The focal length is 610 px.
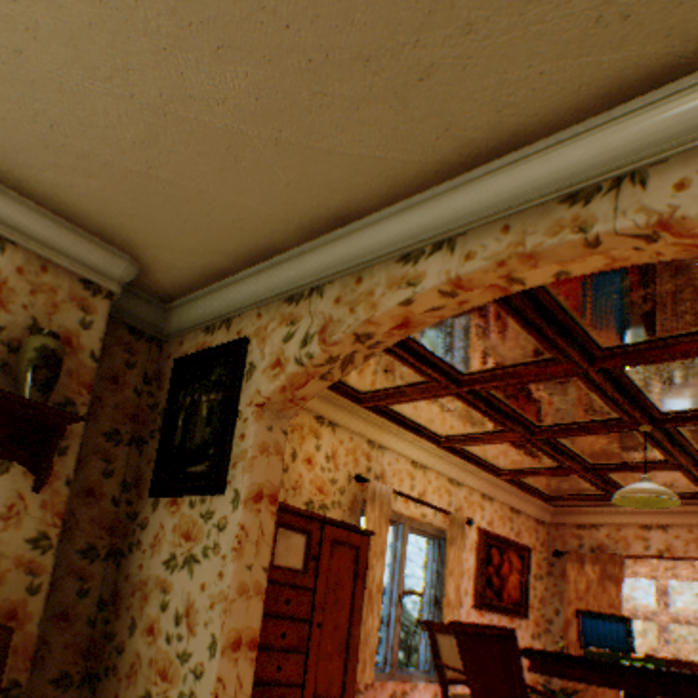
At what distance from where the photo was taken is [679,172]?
8.48 feet

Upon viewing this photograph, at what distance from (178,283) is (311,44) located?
6.75ft

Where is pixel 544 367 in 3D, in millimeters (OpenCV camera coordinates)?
(1391, 184, 4862)

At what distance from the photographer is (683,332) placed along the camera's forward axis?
428cm

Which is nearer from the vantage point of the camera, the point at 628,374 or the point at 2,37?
the point at 2,37

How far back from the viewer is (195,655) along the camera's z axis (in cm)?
306

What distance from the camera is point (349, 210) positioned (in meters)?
3.38

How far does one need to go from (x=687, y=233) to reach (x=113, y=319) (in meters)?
3.29

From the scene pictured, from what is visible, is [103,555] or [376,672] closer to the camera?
[103,555]

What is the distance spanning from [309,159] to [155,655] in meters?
2.84

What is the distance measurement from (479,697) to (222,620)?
205 cm

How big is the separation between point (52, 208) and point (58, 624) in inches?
99.6

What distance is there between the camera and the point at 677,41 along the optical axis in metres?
2.49

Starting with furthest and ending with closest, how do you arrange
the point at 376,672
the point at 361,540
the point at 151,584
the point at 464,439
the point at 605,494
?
the point at 605,494 → the point at 464,439 → the point at 376,672 → the point at 361,540 → the point at 151,584

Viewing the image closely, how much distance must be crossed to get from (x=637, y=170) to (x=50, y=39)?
7.66ft

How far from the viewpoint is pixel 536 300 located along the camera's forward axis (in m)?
4.01

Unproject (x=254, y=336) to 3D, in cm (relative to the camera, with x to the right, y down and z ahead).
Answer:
(-61, -6, 382)

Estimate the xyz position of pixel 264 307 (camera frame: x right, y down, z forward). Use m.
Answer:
(-0.55, -0.23, 3.87)

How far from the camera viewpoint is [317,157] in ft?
9.97

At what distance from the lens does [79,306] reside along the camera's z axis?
3636 mm

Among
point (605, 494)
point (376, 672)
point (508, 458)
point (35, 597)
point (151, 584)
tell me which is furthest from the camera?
point (605, 494)

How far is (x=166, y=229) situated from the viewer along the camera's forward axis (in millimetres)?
3618

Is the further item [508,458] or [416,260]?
[508,458]
